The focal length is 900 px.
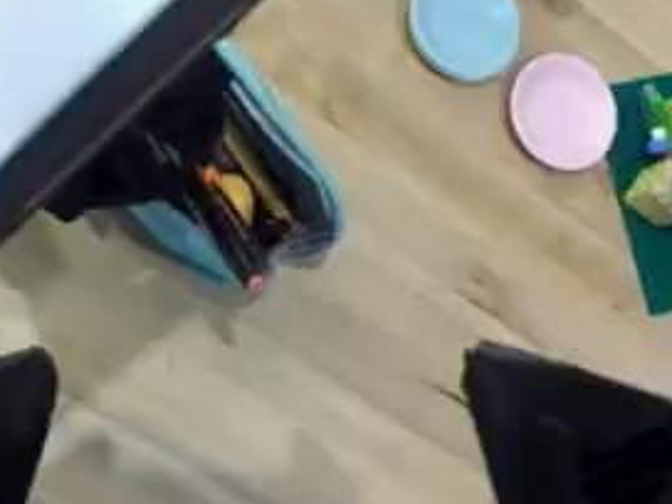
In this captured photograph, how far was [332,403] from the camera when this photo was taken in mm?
542

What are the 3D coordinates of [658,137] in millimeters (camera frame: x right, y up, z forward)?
(212, 75, 627)

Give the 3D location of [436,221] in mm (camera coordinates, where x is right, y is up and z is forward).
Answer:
(63, 19, 586)

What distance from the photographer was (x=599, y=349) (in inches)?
24.11

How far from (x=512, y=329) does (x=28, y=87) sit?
1.538ft

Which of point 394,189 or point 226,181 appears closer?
point 226,181

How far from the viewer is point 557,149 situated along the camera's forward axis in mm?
618

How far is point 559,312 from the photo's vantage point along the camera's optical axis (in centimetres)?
60.7

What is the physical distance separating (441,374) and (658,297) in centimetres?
17.1

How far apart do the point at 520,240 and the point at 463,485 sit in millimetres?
163

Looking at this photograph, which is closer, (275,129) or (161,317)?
(275,129)

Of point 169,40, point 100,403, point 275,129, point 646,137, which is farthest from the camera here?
point 646,137

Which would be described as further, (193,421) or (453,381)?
(453,381)

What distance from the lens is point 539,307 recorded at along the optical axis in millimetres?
603

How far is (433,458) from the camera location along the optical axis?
55.9 cm

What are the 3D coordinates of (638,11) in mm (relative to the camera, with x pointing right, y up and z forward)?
(211, 169, 670)

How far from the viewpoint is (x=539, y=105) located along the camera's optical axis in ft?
2.039

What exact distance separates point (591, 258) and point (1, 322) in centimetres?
38.2

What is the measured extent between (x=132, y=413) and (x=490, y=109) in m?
0.306

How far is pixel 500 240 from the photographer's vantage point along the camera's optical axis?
0.600 m

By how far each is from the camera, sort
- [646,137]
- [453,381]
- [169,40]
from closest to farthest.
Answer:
1. [169,40]
2. [453,381]
3. [646,137]

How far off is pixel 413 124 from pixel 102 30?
0.442m

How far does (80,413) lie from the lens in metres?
0.490
